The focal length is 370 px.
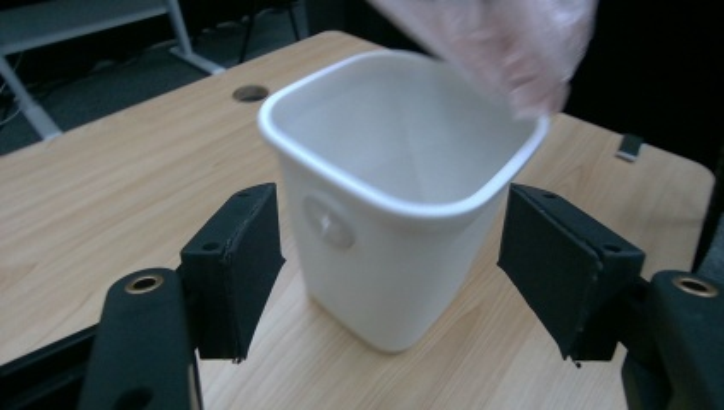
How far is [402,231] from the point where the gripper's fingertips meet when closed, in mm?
45

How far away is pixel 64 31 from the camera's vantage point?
154.6 centimetres

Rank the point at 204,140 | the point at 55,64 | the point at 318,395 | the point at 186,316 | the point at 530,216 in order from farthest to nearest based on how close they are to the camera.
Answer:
the point at 55,64
the point at 204,140
the point at 318,395
the point at 530,216
the point at 186,316

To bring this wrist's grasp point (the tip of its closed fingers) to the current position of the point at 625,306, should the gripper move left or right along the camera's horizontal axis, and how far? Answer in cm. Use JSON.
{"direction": "right", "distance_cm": 4.0}

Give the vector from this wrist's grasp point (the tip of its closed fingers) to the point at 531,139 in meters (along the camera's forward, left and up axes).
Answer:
(0.067, -0.072, 0.034)

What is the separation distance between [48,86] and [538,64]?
227.0cm

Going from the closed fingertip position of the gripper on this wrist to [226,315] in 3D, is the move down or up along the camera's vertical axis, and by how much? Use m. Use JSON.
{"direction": "down", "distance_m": 0.020}

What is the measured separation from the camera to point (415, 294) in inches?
7.79

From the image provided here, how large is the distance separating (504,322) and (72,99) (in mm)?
2089

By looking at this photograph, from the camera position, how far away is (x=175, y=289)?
0.214 ft

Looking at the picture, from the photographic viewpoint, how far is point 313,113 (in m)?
0.22

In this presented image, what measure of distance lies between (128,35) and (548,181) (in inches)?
89.20

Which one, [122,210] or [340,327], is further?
[122,210]

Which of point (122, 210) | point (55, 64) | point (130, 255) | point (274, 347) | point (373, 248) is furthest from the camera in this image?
point (55, 64)

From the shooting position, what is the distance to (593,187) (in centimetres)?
39.4

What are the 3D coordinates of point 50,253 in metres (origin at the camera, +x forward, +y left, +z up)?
(0.311, 0.264, -0.041)

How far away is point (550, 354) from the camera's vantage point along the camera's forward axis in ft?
0.86

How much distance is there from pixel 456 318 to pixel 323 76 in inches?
7.80

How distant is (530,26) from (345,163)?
141 mm

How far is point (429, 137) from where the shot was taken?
0.860 ft

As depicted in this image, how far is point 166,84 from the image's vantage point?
1812 millimetres

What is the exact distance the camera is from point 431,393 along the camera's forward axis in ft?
0.80

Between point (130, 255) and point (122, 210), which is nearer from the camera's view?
point (130, 255)

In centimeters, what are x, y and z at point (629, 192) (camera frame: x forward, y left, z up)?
(39.0, -28.3, 1.4)

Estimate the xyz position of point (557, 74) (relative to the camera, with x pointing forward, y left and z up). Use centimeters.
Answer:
(17.4, -9.3, 6.2)

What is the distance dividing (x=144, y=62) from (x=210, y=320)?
2337 millimetres

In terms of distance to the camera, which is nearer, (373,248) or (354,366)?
(373,248)
